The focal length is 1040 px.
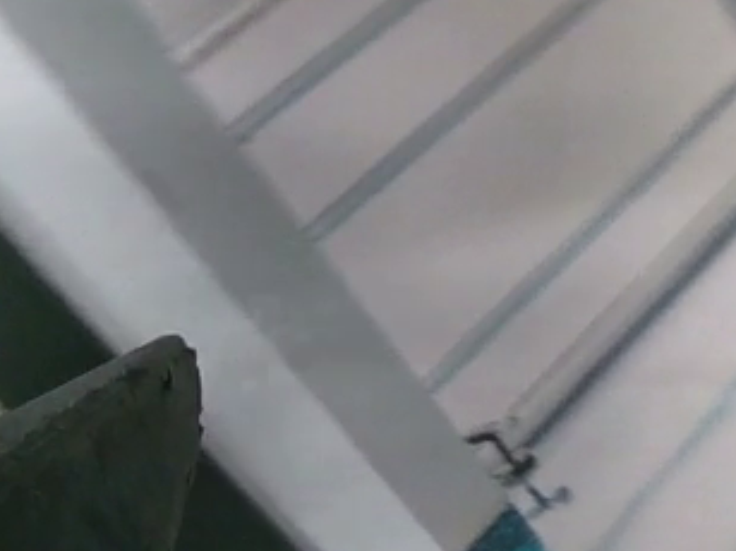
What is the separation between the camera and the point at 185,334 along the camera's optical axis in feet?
0.703

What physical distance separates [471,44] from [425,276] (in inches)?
1.97

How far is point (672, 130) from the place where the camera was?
22.1cm

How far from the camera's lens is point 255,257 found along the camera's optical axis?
0.698 feet

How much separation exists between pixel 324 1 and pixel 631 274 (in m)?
0.092

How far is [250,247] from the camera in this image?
0.212 meters

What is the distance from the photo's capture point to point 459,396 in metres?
0.233

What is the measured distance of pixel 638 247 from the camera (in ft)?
0.753

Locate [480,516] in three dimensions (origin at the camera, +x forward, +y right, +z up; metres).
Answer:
(0.244, 0.027, -0.056)

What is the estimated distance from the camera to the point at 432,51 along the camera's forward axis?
0.204 meters

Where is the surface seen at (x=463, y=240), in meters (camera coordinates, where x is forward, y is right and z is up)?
(0.221, 0.021, 0.008)

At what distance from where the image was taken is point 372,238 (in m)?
0.217

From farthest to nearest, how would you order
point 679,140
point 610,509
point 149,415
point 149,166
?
point 610,509 > point 679,140 > point 149,166 > point 149,415

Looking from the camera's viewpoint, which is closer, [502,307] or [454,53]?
[454,53]

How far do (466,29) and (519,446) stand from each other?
0.097 meters

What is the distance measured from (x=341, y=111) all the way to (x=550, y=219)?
52mm

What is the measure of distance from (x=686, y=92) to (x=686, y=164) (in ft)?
0.054

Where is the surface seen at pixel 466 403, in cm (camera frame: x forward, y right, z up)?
(23.4, 2.3, -2.9)

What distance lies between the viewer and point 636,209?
226mm

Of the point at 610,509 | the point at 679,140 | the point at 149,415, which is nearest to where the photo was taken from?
the point at 149,415

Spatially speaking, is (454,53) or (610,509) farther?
(610,509)

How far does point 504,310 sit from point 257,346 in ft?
0.176
